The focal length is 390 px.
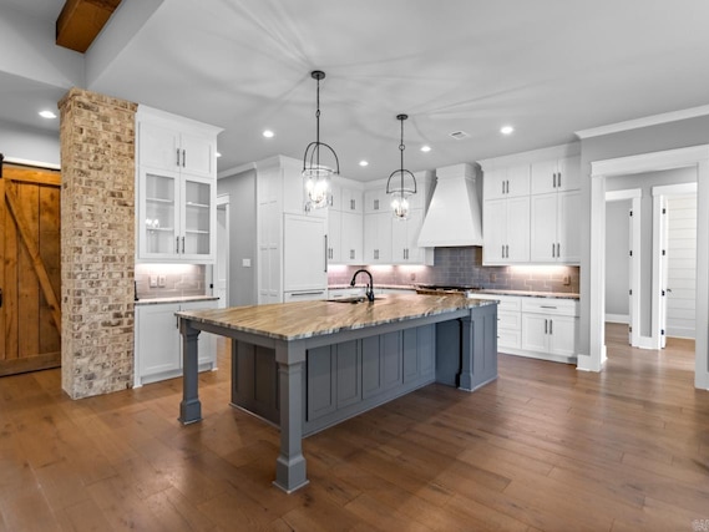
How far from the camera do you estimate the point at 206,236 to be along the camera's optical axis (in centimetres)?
461

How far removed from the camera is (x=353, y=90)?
3.53 m

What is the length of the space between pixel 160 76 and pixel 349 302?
258cm

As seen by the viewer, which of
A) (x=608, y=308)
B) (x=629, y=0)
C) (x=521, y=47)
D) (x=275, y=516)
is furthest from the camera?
(x=608, y=308)

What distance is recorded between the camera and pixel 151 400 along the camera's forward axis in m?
3.58

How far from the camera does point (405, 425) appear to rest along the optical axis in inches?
121

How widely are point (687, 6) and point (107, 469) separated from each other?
14.9 ft

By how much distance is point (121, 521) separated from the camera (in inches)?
75.4

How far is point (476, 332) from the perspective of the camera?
3994 millimetres

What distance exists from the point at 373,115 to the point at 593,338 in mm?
3624

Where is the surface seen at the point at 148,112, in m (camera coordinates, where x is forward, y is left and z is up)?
(3.98, 2.09, 1.56)

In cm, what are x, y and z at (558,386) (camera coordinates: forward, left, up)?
(400, -209, -124)

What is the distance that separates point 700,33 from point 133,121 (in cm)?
472

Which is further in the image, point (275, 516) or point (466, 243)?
point (466, 243)

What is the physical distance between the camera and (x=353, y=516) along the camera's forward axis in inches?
77.4

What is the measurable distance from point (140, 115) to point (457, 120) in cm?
330

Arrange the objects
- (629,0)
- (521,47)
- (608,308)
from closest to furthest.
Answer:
1. (629,0)
2. (521,47)
3. (608,308)

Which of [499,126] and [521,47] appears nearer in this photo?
[521,47]

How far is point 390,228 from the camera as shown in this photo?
7.19 meters

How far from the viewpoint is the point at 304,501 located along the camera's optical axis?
2.09m

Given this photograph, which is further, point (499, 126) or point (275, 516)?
point (499, 126)

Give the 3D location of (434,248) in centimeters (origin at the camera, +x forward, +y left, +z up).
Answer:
(691, -141, 31)

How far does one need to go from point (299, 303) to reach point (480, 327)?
188 centimetres
